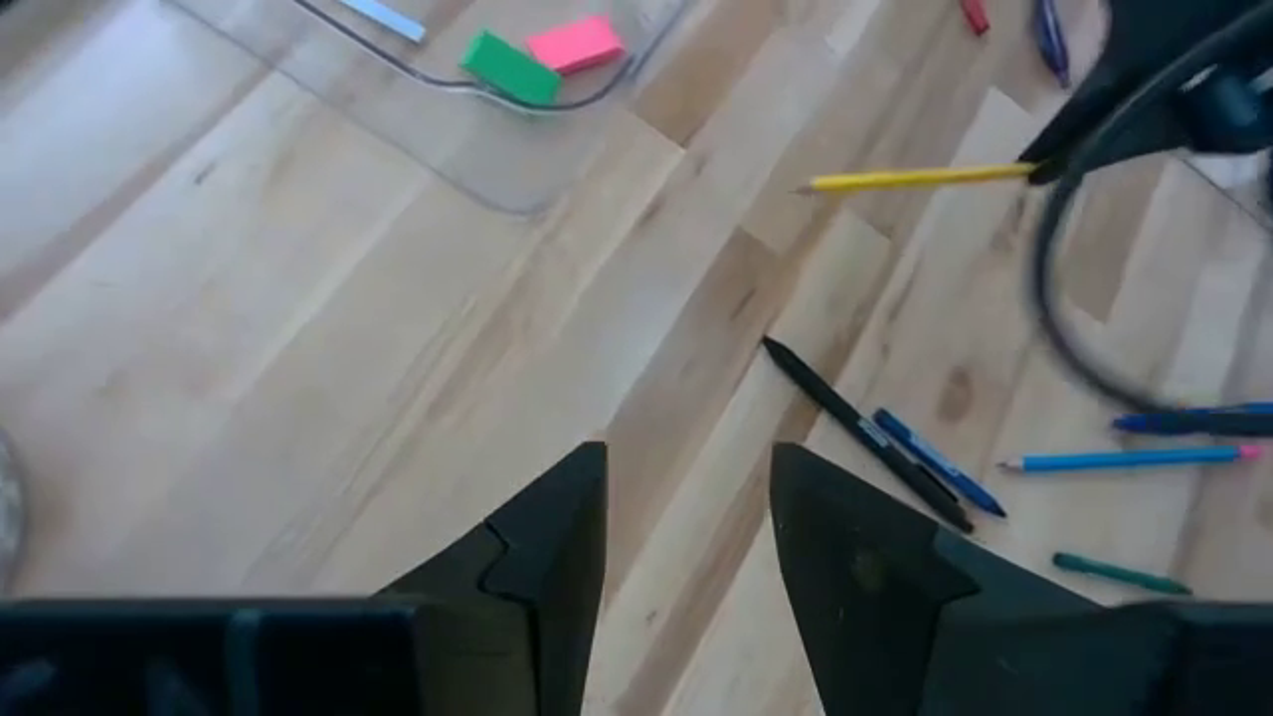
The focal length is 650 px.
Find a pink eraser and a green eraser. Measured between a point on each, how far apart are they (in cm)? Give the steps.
Pink eraser: pixel (577, 46), depth: about 32.9 cm
Green eraser: pixel (498, 62), depth: about 31.6 cm
Difference across the image: about 4.0 cm
Depth difference = 32.9 - 31.6 = 1.3 cm
Total distance = sqrt(difference across the image^2 + depth difference^2) = sqrt(4.0^2 + 1.3^2) = 4.2 cm
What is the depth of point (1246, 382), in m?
0.396
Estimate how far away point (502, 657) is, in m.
0.048
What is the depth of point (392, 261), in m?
0.290
